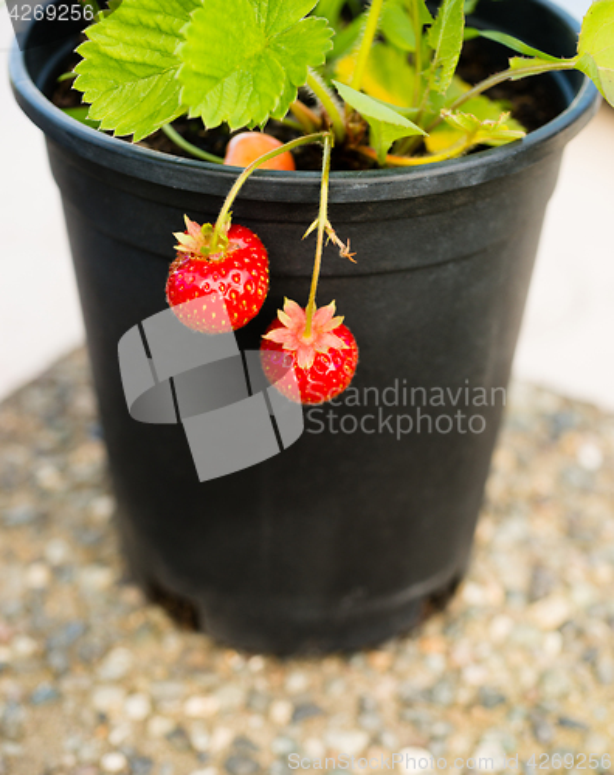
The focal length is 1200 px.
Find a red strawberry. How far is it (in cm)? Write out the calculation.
Pixel: (217, 278)
Edges: (200, 330), (233, 225)
Size in pixels = √((233 - 200)² + (330 - 225)²) = 110 px
Real size ≈ 2.9 cm
Distance = focal length · real size / size in pixels = 1200 · 2.9 / 110 = 31.6 cm
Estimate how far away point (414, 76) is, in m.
0.391
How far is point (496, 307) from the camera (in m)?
0.400
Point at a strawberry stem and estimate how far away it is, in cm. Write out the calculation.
Pixel: (320, 231)
Edges: (307, 338), (331, 134)
Size in pixels = √((331 - 307)² + (338 - 134)²) = 205 px
Real size ≈ 5.2 cm
Distance = focal length · real size / size in pixels = 1200 · 5.2 / 205 = 30.4 cm
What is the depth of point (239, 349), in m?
0.376
